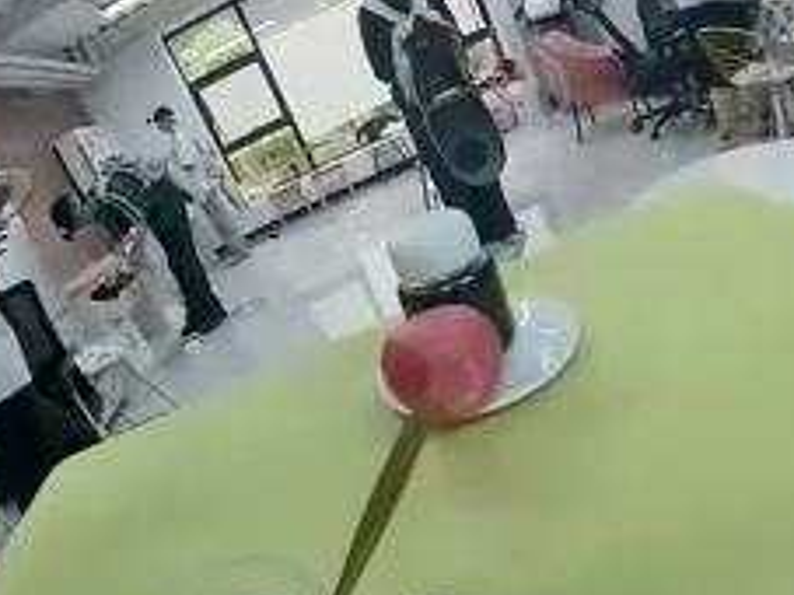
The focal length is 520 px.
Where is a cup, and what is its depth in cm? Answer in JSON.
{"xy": [438, 257], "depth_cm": 34.9}
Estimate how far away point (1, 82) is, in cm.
323.6
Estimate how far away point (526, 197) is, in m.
2.951
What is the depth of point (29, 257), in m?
2.486
